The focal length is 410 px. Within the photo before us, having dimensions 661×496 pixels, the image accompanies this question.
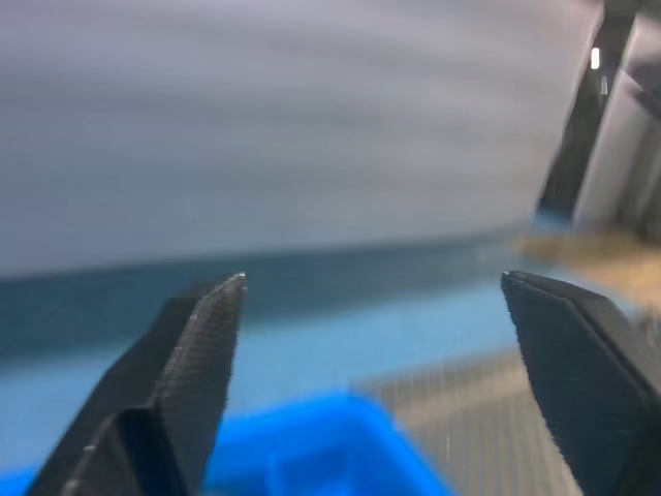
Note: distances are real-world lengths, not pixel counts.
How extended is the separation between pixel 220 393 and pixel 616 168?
1.054m

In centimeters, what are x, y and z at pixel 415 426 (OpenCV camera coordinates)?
(6.1, 12.5, 28.8)

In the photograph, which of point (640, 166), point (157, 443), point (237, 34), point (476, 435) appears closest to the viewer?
point (157, 443)

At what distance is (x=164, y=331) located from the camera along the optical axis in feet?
0.237

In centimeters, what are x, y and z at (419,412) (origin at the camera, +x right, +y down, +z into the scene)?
(6.7, 12.0, 29.9)

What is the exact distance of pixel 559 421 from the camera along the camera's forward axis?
7.8cm

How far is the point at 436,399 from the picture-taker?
313mm

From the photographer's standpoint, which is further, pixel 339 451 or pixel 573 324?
pixel 339 451

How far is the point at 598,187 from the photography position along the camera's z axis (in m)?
0.885

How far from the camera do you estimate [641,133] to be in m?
0.867

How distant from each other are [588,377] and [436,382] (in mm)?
276

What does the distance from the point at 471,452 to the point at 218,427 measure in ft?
0.807

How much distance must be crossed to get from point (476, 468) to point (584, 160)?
0.816 meters

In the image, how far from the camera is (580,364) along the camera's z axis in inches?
2.83

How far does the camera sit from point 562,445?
7.7 cm

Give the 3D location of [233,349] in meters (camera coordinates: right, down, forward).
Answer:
(-0.022, 0.023, 0.093)

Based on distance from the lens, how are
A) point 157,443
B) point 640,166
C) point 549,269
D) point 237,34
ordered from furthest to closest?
point 640,166, point 549,269, point 237,34, point 157,443

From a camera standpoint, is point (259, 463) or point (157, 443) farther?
point (259, 463)

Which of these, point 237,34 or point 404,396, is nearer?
point 404,396

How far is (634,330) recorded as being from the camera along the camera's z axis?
68 millimetres

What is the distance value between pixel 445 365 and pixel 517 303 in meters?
0.273

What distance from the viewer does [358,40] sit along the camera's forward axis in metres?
0.472

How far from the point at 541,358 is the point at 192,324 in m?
0.071
